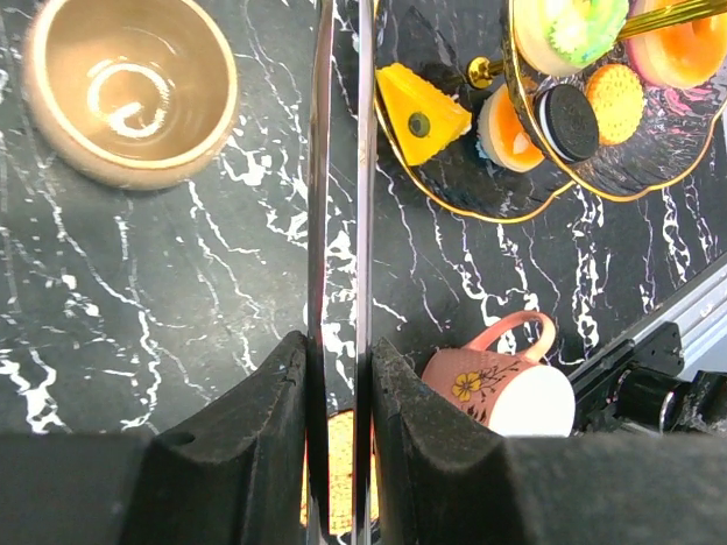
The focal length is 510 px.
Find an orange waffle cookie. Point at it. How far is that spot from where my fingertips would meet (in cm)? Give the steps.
Where the fingertips would meet: at (338, 344), depth ~ 14.9 cm
Orange waffle cookie: at (614, 90), depth ~ 30.7 cm
Forward = object depth - fingertip depth = 30.7 - 14.9 = 15.8 cm
Right of the fingertips ~ 16.7 cm
Down from the fingertips ~ -13.7 cm
Total distance = sqrt(forward**2 + right**2 + down**2) = sqrt(15.8**2 + 16.7**2 + (-13.7)**2) = 26.8 cm
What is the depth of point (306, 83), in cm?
34.9
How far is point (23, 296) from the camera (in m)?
0.294
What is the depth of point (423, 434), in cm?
7.6
